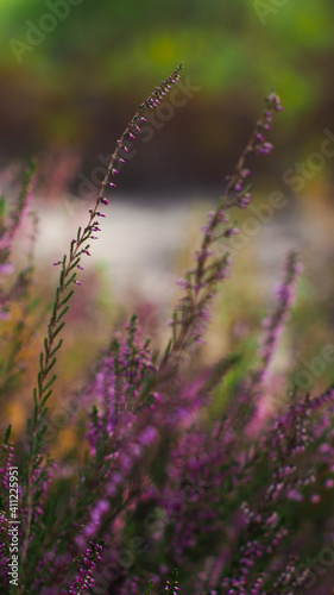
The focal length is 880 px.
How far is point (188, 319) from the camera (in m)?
0.332
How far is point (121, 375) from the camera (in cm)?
36.1
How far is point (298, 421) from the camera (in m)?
0.376
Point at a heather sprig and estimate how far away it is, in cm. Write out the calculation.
Position in the image: (63, 300)
Endpoints: (20, 561), (181, 64)
Apparent span = √((181 − 20)² + (561 − 64)²) = 522 px
Physical span ≈ 17.0 cm
Distance from the camera = focal length × physical span ÷ apparent span = 880 × 17.0 ÷ 522 = 28.7 cm
